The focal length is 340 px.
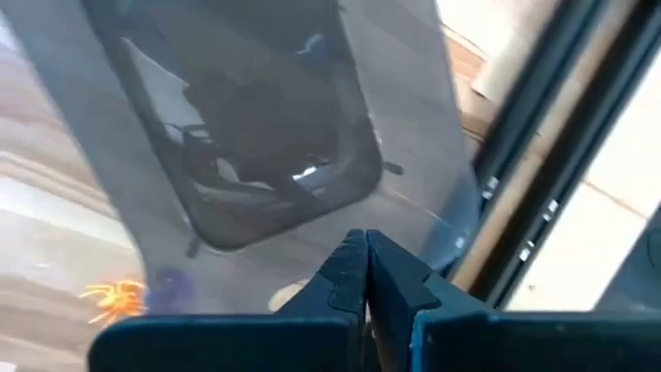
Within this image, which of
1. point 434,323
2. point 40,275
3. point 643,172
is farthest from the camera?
point 643,172

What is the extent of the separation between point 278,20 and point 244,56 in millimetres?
27

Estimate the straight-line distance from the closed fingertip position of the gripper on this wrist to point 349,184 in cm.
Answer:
10.6

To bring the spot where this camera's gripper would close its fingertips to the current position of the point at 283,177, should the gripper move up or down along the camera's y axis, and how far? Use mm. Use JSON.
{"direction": "up", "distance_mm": 24}

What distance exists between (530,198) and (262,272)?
0.191 meters

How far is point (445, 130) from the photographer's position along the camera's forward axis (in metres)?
0.219

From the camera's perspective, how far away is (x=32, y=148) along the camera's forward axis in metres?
0.168

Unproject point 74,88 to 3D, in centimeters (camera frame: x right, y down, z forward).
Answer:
(-13.2, -4.9, 16.6)

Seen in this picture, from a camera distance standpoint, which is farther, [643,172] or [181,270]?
[643,172]

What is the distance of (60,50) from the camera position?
16.1 centimetres

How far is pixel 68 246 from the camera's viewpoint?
0.183 metres

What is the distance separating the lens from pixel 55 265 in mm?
184

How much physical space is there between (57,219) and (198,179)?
76 millimetres

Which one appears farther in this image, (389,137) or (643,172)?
(643,172)

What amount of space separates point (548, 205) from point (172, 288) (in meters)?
0.253

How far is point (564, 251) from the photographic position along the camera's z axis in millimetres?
259

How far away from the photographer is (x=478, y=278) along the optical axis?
0.243 meters

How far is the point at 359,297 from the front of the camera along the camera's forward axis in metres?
0.064

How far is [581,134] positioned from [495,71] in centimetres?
7.6

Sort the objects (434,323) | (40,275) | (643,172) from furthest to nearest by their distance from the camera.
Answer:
(643,172) > (40,275) > (434,323)

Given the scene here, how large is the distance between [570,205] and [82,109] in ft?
1.055

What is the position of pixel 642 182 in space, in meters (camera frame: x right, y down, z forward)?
(0.242, -0.003, 0.264)

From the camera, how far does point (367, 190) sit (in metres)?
0.217

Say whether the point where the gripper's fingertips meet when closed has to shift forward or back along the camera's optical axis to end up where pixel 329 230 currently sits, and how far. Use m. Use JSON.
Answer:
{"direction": "forward", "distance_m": 0.109}

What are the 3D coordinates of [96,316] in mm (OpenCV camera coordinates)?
(-142, 77, 196)

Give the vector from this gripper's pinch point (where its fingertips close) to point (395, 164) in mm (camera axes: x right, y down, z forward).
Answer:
(27, -32, 108)
